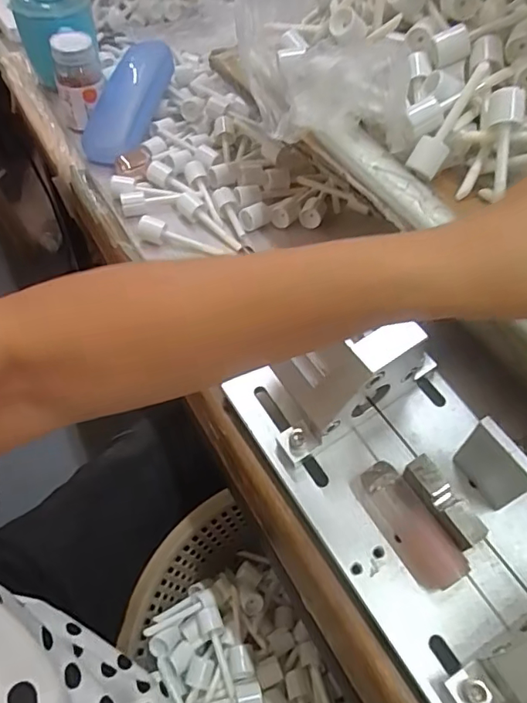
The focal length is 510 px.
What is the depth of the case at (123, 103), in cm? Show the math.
Opposite edges: (159, 40), (99, 164)
True size ≈ 14.0 cm
Size in pixels = √((159 - 99)² + (164 - 40)²) = 138 px
Depth = focal length · true size / size in pixels = 510 · 14.0 / 138 = 51.7 cm
